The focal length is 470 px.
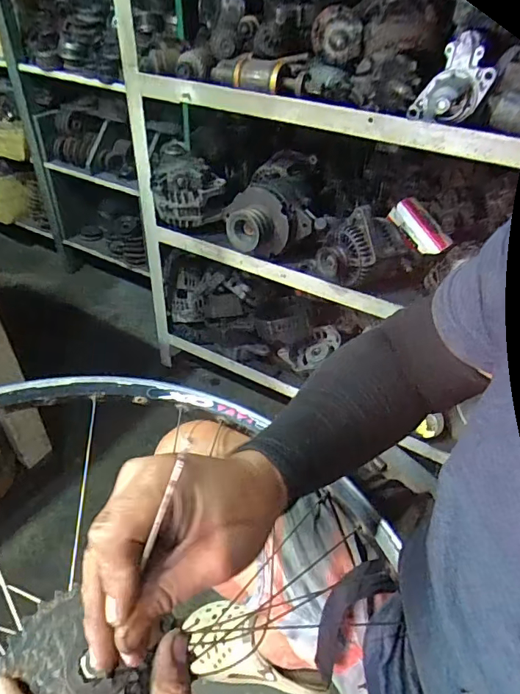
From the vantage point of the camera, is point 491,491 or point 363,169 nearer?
point 491,491

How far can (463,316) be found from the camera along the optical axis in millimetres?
361

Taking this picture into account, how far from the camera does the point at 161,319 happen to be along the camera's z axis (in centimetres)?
131.5

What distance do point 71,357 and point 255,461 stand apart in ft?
4.164

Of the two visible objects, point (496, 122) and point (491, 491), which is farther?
point (496, 122)

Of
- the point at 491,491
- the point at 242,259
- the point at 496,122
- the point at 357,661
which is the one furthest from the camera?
the point at 242,259

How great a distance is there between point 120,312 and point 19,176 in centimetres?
65.3

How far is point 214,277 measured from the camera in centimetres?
116.5

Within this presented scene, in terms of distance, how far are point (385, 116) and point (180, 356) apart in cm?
89.8

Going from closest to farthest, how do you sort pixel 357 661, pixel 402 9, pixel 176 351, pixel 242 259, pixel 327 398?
pixel 327 398
pixel 357 661
pixel 402 9
pixel 242 259
pixel 176 351

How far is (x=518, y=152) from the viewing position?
663mm

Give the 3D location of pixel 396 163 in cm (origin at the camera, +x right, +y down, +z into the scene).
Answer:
(32.0, -42.8, 110.2)

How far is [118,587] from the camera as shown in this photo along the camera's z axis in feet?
0.773

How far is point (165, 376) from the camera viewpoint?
1418 mm

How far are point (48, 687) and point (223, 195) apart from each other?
0.962m

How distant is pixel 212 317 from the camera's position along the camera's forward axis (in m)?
1.221

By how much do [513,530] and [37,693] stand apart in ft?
0.993

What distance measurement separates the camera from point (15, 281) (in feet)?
5.718

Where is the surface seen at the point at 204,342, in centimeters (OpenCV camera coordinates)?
(-15.2, -1.1, 128.8)

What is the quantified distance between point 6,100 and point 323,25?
4.549ft

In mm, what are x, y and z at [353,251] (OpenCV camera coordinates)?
(174, -178, 876)

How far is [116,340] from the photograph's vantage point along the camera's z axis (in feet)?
5.070
